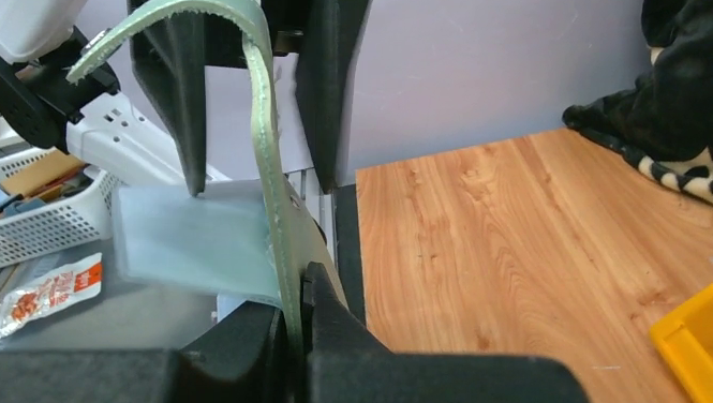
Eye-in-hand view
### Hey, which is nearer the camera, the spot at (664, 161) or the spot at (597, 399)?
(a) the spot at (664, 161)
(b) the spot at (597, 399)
b

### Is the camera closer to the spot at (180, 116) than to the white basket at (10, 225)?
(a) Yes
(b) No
a

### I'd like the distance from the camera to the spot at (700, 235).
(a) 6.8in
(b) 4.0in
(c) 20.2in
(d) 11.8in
c

